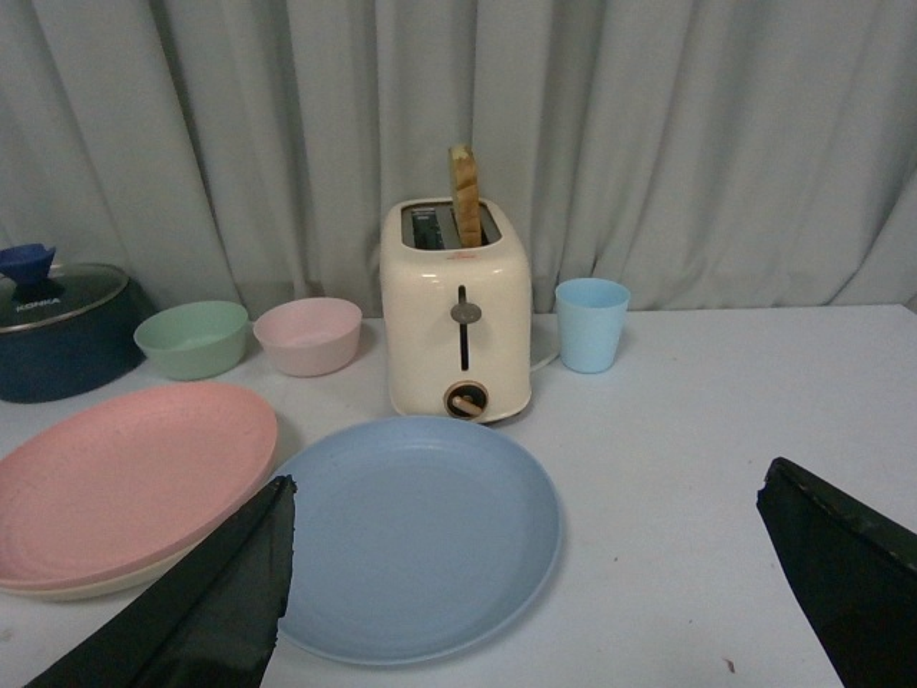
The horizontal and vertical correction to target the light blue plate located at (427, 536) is 0.032 m to the left and 0.262 m down.
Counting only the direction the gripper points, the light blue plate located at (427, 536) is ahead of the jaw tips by 0.222 m.
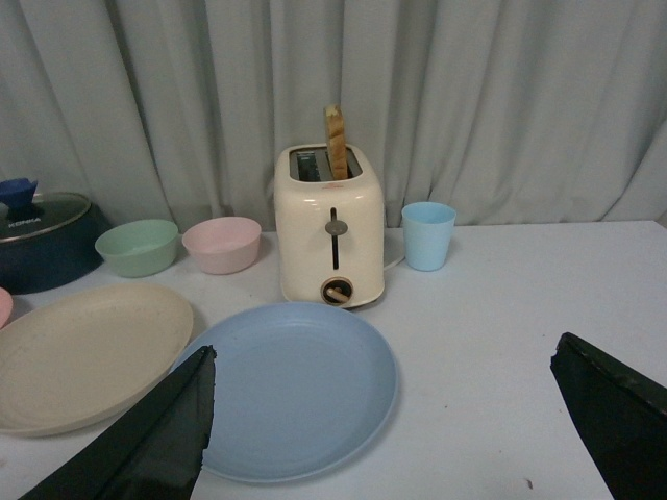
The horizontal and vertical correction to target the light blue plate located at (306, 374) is 0.038 m to the left and 0.261 m down.
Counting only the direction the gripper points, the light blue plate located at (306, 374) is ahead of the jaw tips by 0.242 m.
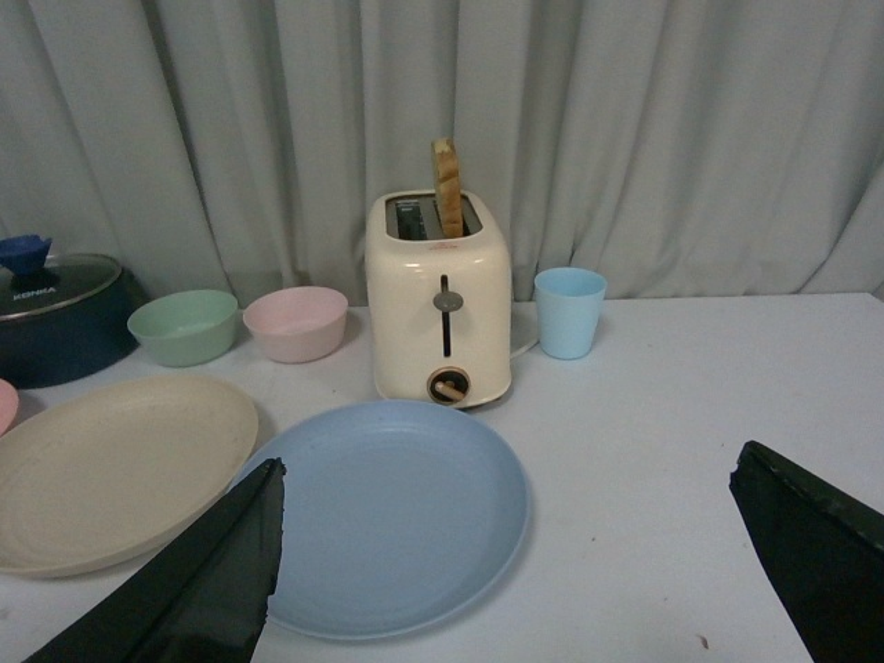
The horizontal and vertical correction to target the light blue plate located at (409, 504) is 0.035 m to the left and 0.261 m down.
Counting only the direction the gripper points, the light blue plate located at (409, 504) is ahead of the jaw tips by 0.233 m.
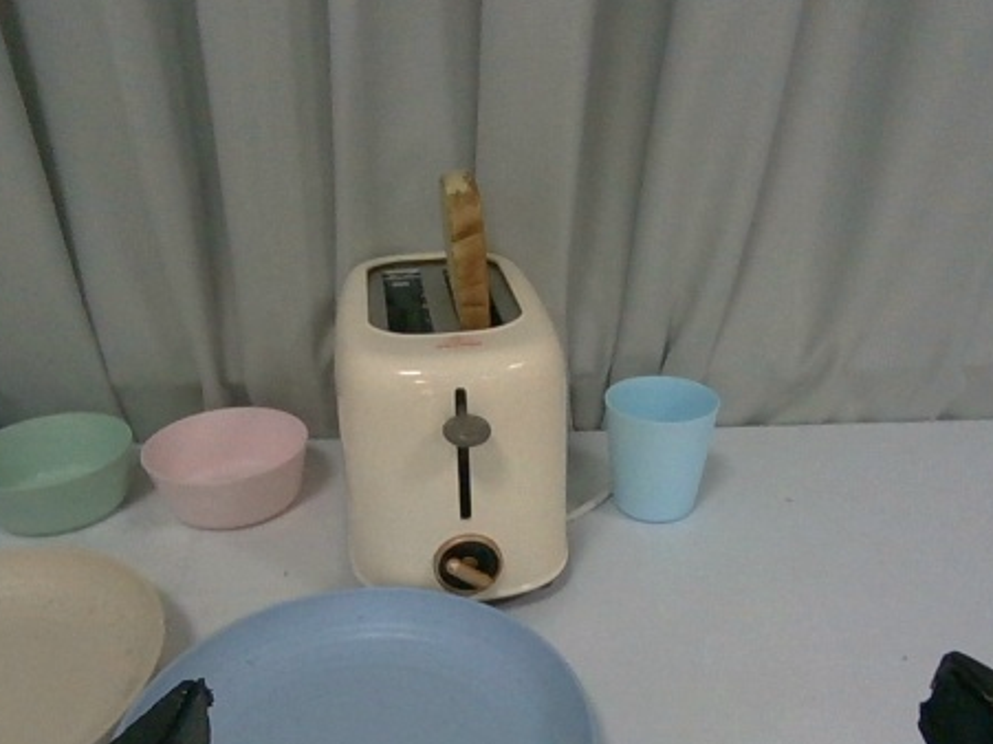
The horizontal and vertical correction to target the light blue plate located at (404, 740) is 0.038 m to the left and 0.261 m down.
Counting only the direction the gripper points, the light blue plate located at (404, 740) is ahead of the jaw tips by 0.242 m.
